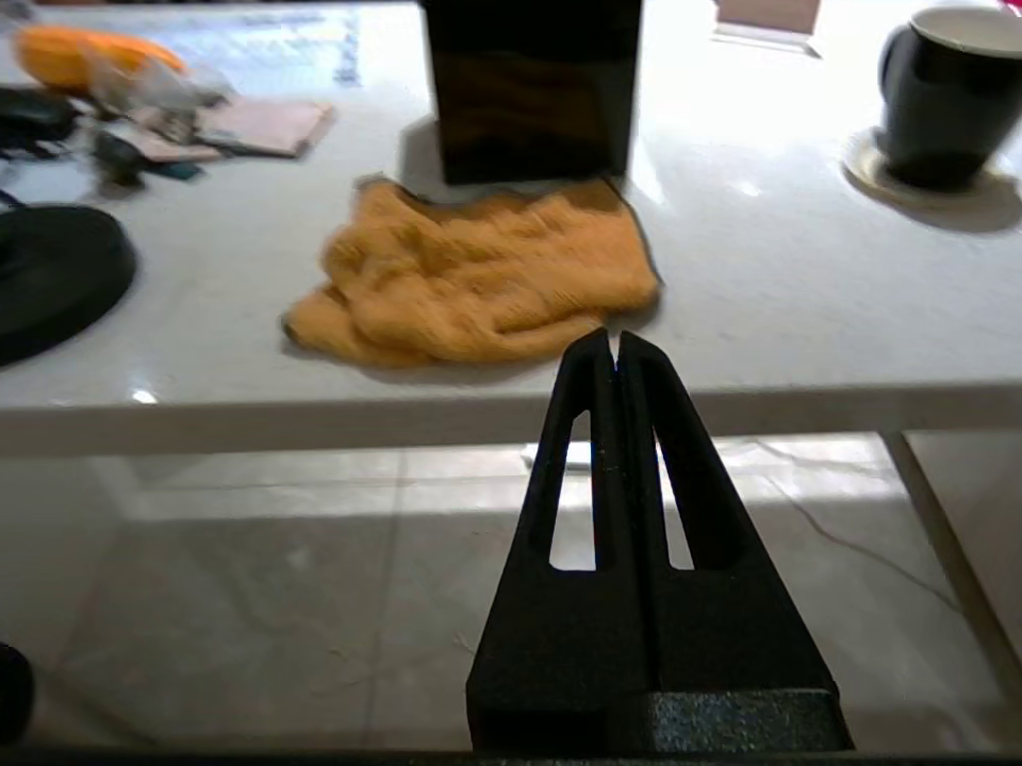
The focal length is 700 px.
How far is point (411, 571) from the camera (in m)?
1.360
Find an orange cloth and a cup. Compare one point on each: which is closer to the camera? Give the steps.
Orange cloth: pixel (484, 280), depth ≈ 36.4 cm
Cup: pixel (967, 60), depth ≈ 41.6 cm
Compare the depths: 36.4 < 41.6
Closer: orange cloth
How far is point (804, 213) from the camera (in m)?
0.465
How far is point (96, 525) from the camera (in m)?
1.379
